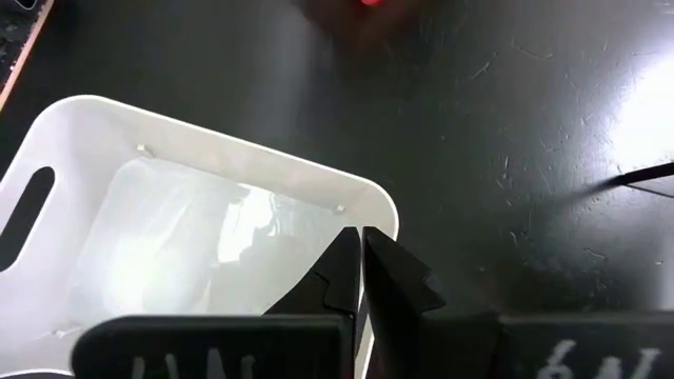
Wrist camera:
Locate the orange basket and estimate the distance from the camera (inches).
No orange basket in view, so I can't say.
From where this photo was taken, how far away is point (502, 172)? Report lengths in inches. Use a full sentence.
The distance between the lens and point (502, 172) is 11.9 inches.
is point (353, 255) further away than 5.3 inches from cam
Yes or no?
No
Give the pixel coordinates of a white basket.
(212, 242)
